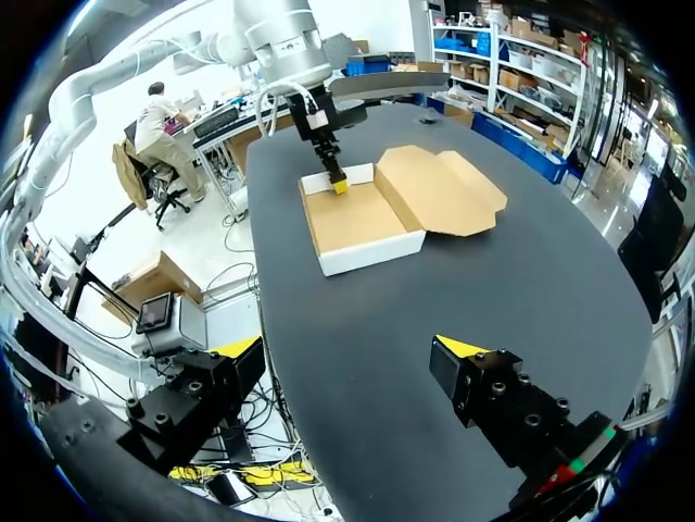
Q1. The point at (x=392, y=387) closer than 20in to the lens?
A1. yep

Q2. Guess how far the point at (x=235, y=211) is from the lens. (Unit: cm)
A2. about 154.8cm

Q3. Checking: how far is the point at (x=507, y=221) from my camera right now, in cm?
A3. about 33.3cm

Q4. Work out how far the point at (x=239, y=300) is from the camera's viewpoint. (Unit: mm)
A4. about 1120mm

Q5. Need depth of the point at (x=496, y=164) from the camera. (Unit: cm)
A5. about 45.0cm

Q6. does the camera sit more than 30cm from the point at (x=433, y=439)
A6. nope

